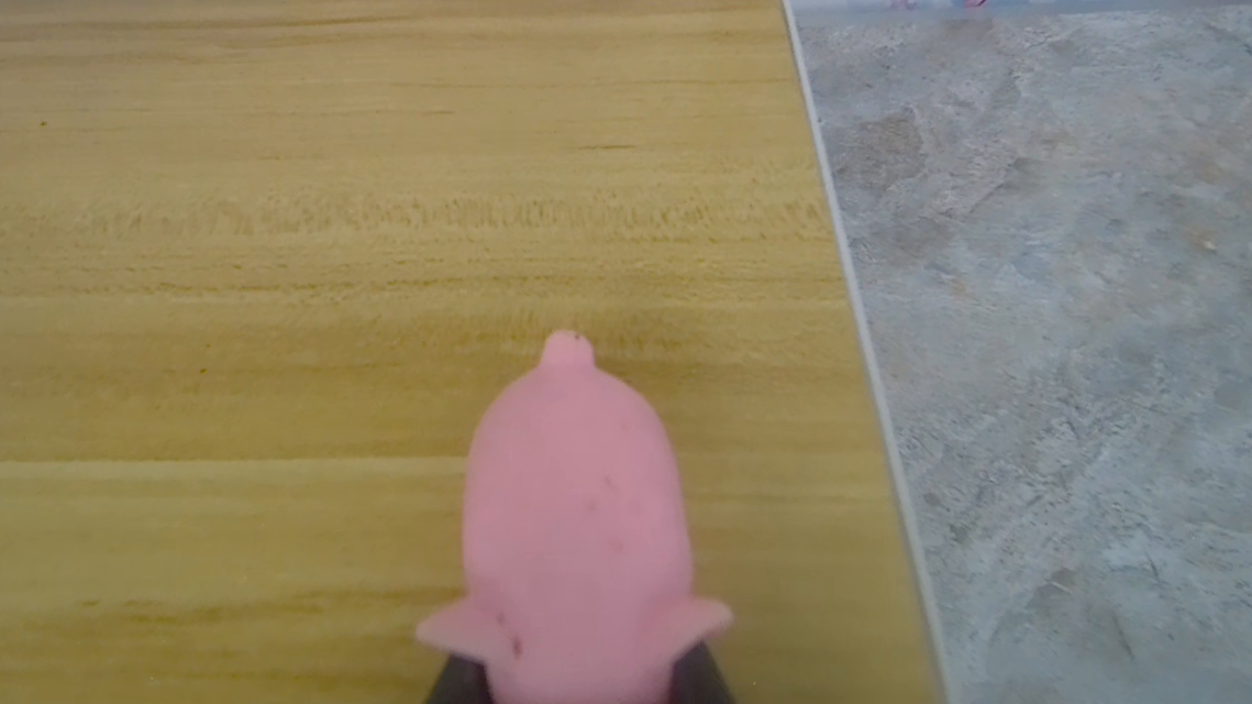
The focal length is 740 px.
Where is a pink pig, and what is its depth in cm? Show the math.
Location: (580, 615)
Edges: (463, 544), (729, 621)
Apparent size = √((729 - 463)² + (621 - 544)²) = 277 px
Physical size ≈ 3.2 cm
Distance = focal length · physical size / apparent size = 740 · 3.2 / 277 = 8.5 cm
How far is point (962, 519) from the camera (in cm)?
27.0
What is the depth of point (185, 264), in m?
0.143
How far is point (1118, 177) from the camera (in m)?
0.356
